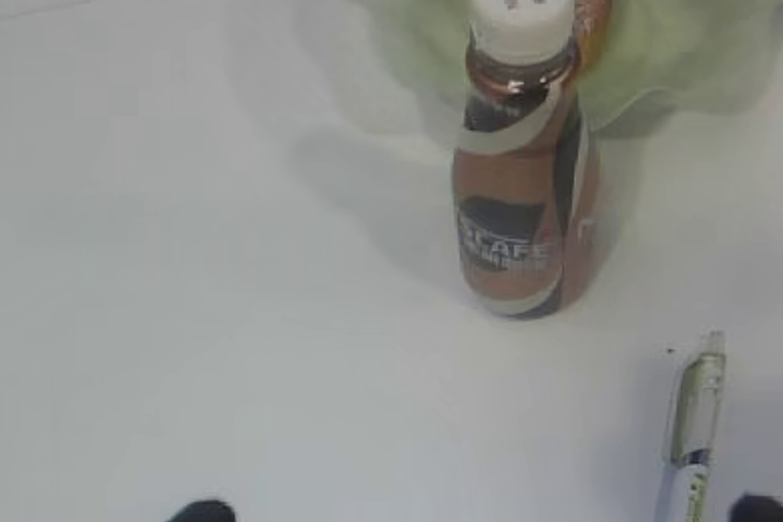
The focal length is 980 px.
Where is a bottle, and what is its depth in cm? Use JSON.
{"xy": [525, 171], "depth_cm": 34.1}
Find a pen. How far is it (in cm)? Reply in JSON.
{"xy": [693, 410], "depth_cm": 39.3}
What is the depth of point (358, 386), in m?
0.415
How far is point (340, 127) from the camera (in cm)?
48.4
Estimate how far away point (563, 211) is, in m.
0.360
